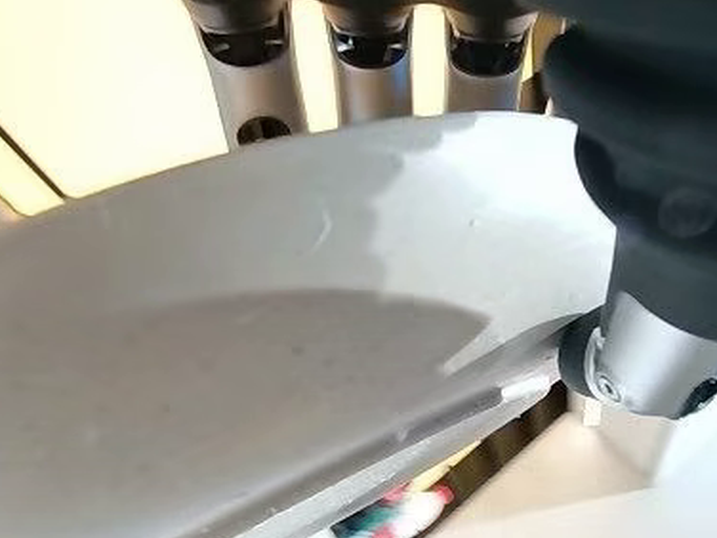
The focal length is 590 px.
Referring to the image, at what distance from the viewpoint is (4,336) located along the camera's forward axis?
70 mm

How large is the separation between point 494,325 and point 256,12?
6.6cm

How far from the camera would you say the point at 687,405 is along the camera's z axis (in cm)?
10.4

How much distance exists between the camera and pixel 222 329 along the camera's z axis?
0.079 metres

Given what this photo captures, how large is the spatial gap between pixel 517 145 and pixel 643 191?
0.076 ft

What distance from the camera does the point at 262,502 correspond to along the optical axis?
0.333 ft

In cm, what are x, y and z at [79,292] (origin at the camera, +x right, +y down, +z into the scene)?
(-3.0, 0.3, 6.9)

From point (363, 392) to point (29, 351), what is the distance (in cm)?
4.6

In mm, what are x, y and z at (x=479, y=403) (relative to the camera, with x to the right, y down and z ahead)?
(25, 28, 120)

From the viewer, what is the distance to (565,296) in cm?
11.0

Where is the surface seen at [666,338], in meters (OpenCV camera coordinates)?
(0.046, 0.010, 0.085)

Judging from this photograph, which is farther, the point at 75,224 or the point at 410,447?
the point at 410,447

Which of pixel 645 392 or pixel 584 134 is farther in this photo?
pixel 645 392

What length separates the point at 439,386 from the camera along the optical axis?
105mm

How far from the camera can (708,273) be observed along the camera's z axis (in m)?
0.068

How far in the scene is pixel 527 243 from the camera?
0.321ft

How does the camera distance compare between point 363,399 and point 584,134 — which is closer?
point 584,134

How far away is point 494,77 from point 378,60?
2.6cm

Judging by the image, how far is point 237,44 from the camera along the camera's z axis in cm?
11.6

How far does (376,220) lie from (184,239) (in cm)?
2.5
